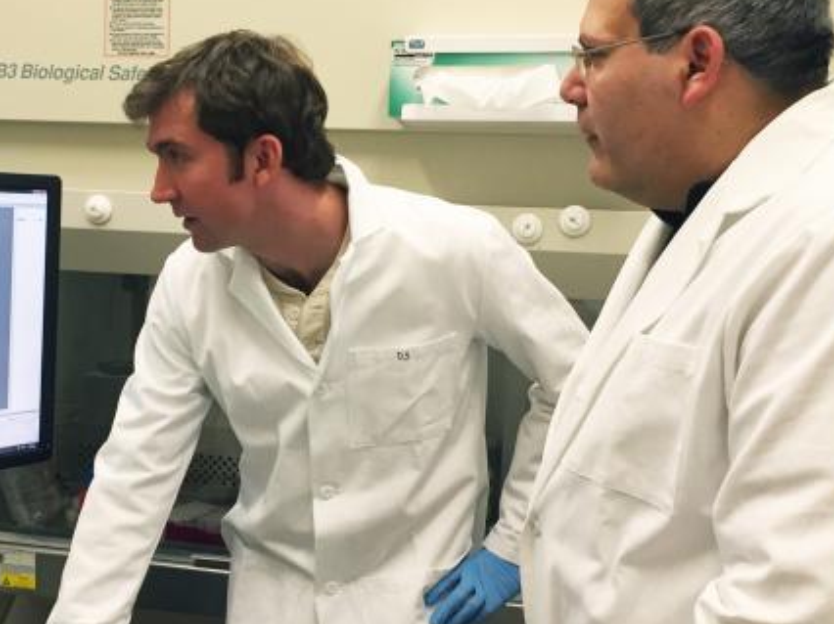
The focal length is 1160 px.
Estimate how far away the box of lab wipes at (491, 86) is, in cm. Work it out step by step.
Opposite edges: (388, 80), (559, 80)
Real size ≈ 23.5 cm
Apparent size = 559 − 388 = 171 px
Depth = focal length × real size / apparent size = 1160 × 23.5 / 171 = 159.4 cm
